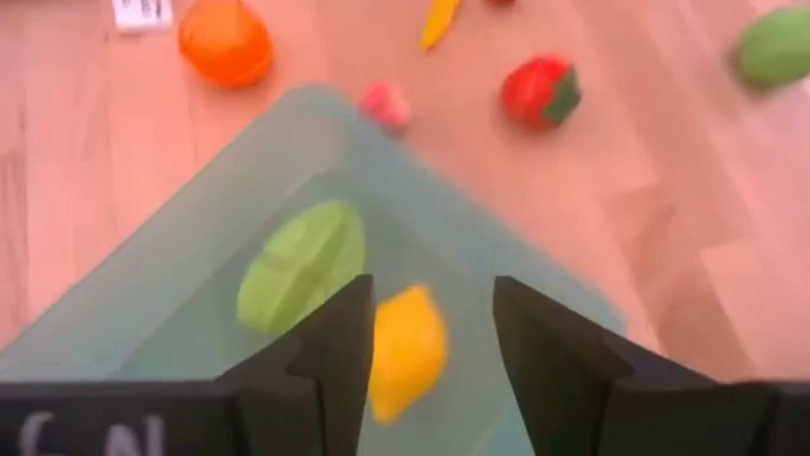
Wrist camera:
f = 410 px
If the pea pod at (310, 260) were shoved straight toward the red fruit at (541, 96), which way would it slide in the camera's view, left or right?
right
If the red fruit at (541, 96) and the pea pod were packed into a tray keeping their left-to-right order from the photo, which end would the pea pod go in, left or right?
left
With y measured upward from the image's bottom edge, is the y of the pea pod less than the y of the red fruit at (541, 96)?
yes
